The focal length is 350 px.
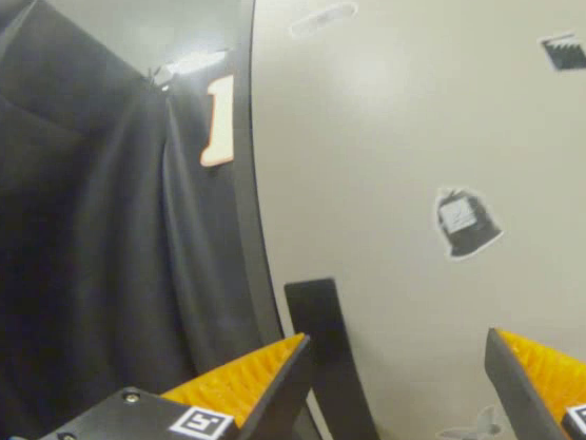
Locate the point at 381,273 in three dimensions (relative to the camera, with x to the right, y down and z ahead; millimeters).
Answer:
(46, 33, 179)

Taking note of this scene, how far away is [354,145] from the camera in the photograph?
0.196 metres

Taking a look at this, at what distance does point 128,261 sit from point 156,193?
8.62 inches

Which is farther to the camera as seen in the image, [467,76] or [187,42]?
[187,42]

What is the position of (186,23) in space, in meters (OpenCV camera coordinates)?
(-0.543, -0.922, 1.224)

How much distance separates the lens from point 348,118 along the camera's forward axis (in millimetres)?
200

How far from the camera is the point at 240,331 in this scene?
75.7 cm

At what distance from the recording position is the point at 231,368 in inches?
4.78

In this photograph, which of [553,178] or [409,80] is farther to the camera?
[409,80]

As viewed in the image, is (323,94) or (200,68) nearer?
(323,94)

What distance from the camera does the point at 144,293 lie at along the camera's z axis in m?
0.746

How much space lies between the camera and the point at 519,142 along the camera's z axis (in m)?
0.164

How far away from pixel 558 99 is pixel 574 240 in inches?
4.19

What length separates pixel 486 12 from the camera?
0.184 metres

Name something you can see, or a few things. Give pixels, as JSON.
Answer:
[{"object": "tall off-white shoe cabinet door", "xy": [477, 156]}, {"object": "flat black rectangular handle", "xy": [332, 362]}]

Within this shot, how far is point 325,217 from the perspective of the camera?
194mm

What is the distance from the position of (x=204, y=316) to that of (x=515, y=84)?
79.4 centimetres

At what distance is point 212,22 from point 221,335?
4.311 ft
